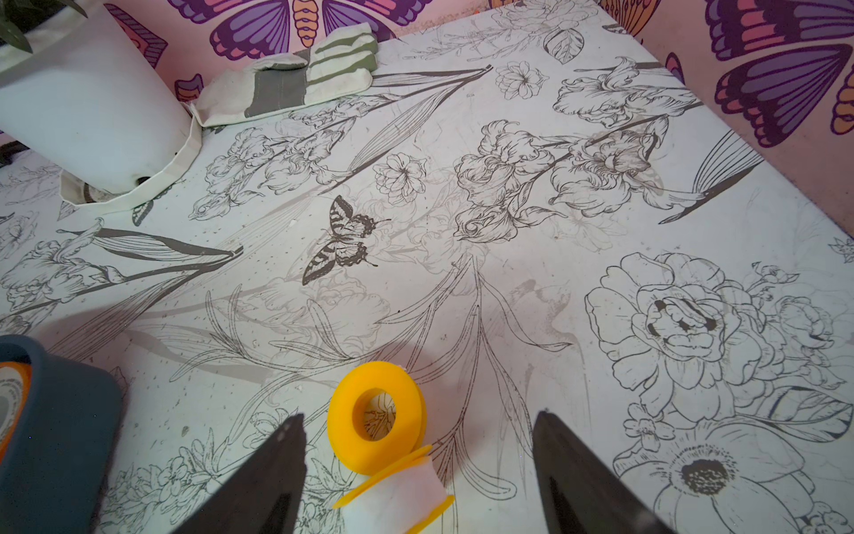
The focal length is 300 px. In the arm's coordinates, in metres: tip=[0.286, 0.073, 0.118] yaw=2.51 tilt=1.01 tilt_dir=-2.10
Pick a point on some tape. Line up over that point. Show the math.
Tape: at (366, 455)
Going straight down, the gripper lands at: (449, 444)
Gap right in the picture ~ -0.047 m
Gap up in the picture ~ -0.006 m
Picture right, in the arm's axes = (cos(yaw), sin(yaw)) = (cos(2.51), sin(2.51)) = (-0.807, 0.590)
Picture up, in the arm's axes = (-sin(yaw), cos(yaw)) = (-0.590, -0.807)
Move = gap right * picture right + gap up * picture up = -0.047 * (-0.807, 0.590) + (-0.006) * (-0.590, -0.807) = (0.041, -0.023) m
Target = tip + move = (0.286, 0.073) + (0.041, -0.023) = (0.327, 0.050) m
Length of the move = sqrt(0.041**2 + (-0.023)**2) = 0.047 m
Already lined up (within 0.02 m)? 0.047 >= 0.02, so no
